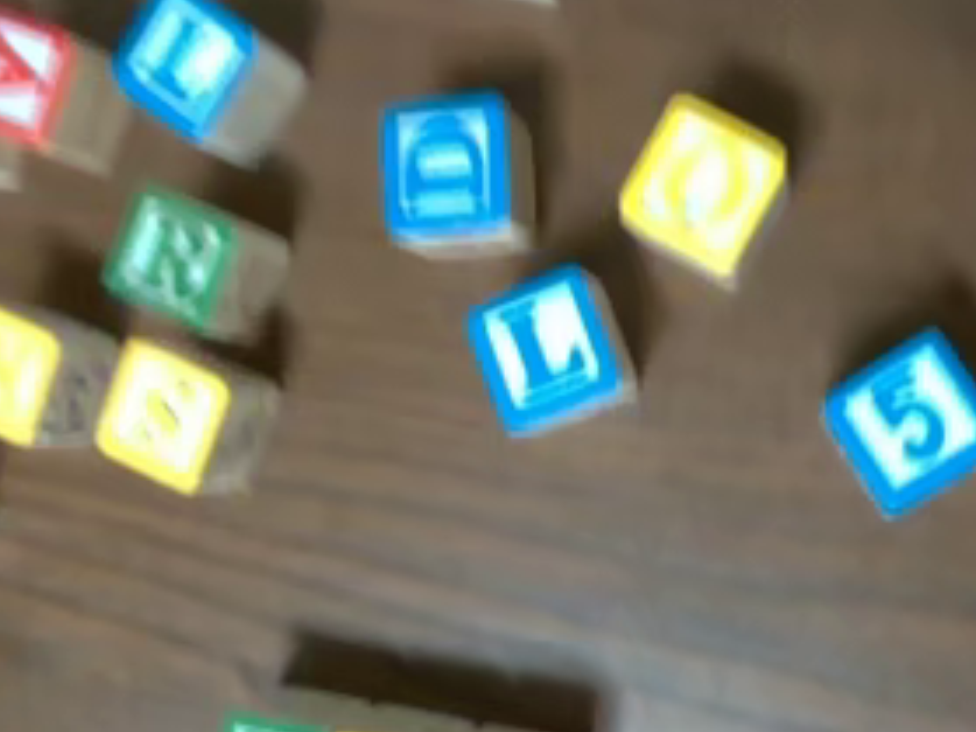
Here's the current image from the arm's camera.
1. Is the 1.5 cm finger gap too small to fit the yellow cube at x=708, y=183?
Yes
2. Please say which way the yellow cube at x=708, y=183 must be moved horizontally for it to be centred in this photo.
Left
